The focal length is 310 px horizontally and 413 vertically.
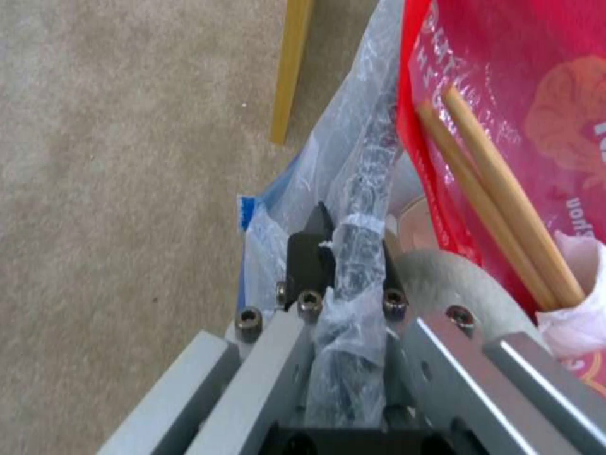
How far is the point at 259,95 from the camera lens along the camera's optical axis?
0.564 meters

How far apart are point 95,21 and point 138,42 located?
0.279ft

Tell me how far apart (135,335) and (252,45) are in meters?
0.452

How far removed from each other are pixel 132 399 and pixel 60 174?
0.886ft

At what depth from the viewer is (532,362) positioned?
0.245ft

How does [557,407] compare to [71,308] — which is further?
[71,308]

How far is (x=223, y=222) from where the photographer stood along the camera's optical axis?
459mm

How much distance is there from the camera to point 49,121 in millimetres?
468

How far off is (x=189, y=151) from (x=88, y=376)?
0.269m

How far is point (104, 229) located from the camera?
423 millimetres

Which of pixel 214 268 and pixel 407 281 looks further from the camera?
pixel 214 268

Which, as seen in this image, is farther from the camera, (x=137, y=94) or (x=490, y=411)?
(x=137, y=94)

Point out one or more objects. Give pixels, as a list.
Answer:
- red wrapper [505, 88]

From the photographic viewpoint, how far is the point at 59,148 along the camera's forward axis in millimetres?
455

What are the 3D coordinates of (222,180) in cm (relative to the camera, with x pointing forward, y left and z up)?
(48.4, 12.5, 5.7)

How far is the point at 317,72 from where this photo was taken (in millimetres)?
620

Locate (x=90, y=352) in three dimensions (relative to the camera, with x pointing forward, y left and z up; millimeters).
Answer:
(368, 255, -112)

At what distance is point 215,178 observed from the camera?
1.586ft
